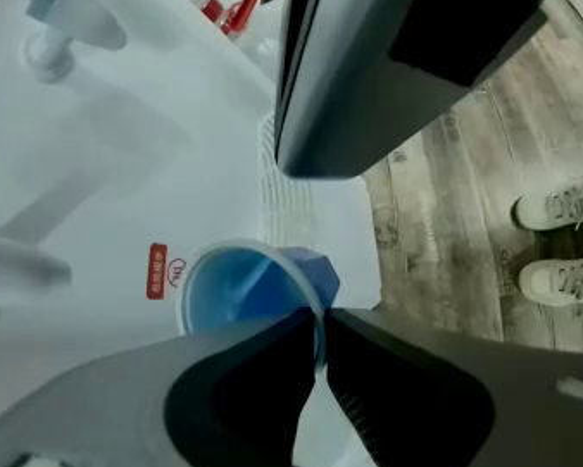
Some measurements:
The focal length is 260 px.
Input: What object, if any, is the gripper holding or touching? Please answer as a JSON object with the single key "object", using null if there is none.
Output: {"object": "blue cup"}
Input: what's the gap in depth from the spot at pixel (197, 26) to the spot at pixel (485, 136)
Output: Estimated 366 millimeters.
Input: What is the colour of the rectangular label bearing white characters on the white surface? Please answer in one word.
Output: Red
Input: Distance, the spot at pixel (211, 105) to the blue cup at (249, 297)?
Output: About 167 millimeters.
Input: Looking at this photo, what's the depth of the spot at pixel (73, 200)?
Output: Estimated at 116 millimeters.
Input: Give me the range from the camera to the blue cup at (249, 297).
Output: 147 millimeters from the camera.
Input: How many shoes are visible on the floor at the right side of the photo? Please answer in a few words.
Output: Two shoes
